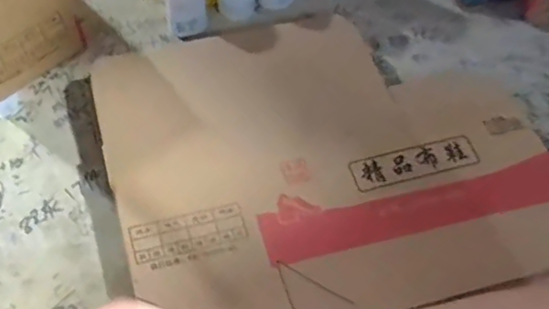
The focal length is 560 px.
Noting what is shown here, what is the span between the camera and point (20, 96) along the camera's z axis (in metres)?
0.590

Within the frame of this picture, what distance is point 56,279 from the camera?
0.485 metres

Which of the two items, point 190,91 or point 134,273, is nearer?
point 134,273

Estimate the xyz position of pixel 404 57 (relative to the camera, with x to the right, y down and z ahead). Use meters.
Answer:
(0.156, -0.117, 0.691)

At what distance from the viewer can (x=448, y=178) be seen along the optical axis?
1.855 ft

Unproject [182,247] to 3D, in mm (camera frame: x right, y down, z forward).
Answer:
(-82, 82, 484)

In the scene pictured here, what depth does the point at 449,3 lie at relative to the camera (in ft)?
2.496

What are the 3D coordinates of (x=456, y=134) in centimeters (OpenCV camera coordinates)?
(18.4, -2.0, 58.9)

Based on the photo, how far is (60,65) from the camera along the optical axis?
2.040ft

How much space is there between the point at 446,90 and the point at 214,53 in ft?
0.852

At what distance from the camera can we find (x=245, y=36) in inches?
24.57

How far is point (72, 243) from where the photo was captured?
19.89 inches

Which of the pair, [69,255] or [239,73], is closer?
[69,255]

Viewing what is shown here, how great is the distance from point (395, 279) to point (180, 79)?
0.283 m

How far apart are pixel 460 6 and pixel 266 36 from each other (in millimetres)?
295

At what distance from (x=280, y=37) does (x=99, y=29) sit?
0.221 metres

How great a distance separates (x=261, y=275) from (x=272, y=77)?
223mm

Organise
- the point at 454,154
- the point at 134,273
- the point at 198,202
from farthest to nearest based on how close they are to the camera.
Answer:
the point at 454,154 > the point at 198,202 > the point at 134,273

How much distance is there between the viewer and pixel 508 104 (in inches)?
25.70

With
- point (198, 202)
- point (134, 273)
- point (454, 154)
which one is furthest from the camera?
point (454, 154)

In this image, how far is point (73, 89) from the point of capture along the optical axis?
0.601 metres

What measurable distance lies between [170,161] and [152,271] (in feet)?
0.352

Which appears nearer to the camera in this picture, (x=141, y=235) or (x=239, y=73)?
(x=141, y=235)
